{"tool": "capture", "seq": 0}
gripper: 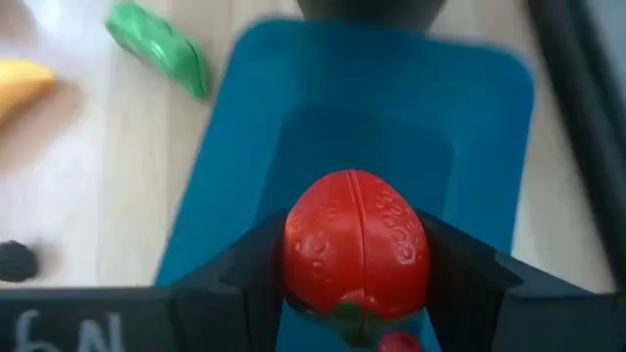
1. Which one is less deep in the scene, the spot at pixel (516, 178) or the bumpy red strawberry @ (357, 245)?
bumpy red strawberry @ (357, 245)
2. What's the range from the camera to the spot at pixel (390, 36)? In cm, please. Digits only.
14.0
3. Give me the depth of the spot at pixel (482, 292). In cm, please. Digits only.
6.3
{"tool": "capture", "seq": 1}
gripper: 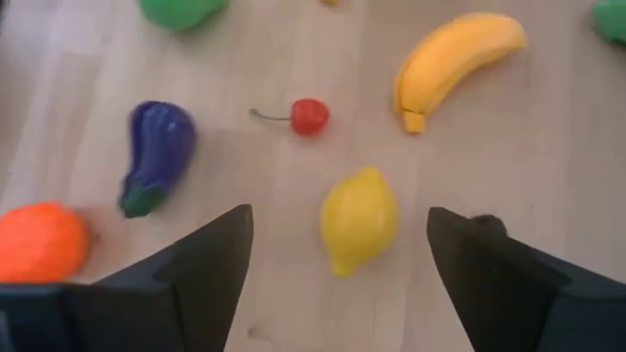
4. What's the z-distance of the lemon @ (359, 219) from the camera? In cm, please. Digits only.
16.6
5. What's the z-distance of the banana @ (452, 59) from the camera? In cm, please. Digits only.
19.0
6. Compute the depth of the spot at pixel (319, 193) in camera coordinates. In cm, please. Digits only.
21.1
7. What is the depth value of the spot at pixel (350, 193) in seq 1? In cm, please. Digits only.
17.2
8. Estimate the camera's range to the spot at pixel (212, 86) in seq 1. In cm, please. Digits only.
22.8
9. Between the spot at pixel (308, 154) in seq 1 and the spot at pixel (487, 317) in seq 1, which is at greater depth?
spot at pixel (308, 154) in seq 1
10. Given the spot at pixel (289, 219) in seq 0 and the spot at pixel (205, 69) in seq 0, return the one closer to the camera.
spot at pixel (289, 219) in seq 0
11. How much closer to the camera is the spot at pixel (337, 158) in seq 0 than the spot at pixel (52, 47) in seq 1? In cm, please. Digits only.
4.3
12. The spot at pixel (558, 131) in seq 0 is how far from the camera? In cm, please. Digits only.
18.5
